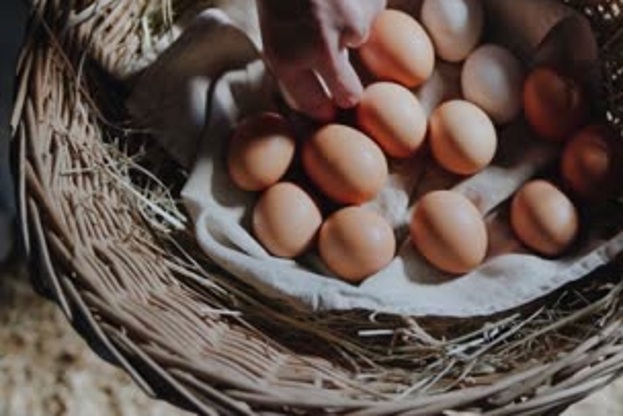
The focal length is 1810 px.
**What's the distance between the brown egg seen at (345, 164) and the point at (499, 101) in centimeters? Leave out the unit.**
11.9

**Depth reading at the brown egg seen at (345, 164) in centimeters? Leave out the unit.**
112.3

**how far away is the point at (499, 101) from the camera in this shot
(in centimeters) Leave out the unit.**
118.1

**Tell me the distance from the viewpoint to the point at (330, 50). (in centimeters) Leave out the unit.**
110.1

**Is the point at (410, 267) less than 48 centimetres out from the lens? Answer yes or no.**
no

